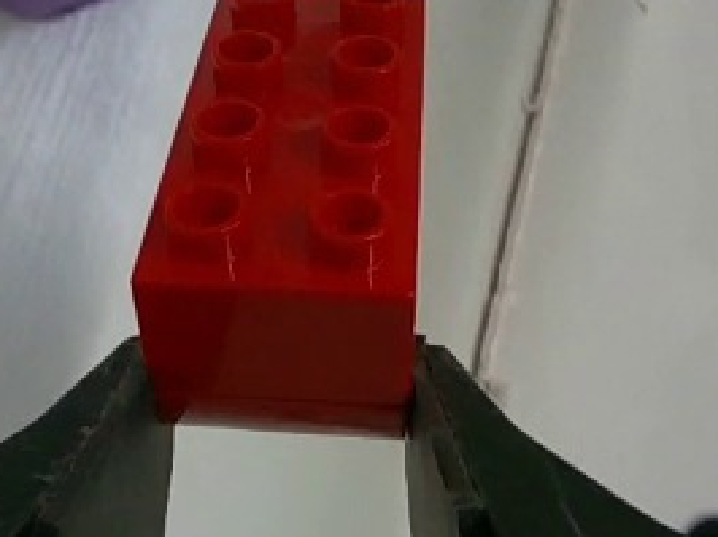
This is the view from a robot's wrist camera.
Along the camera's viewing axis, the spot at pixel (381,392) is 0.128m out.
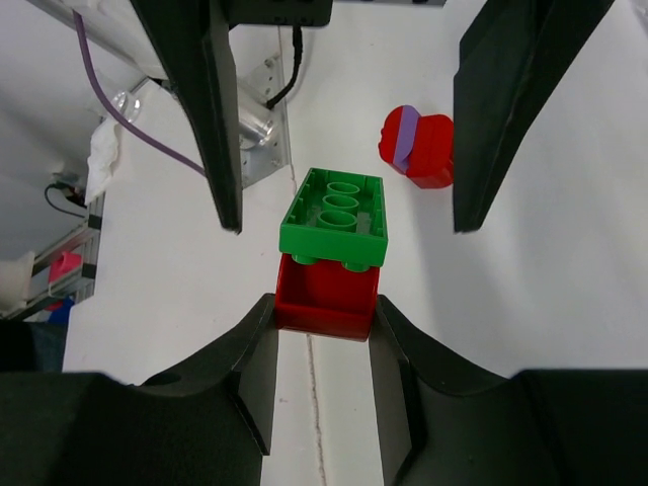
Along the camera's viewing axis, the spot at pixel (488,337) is 0.329m out.
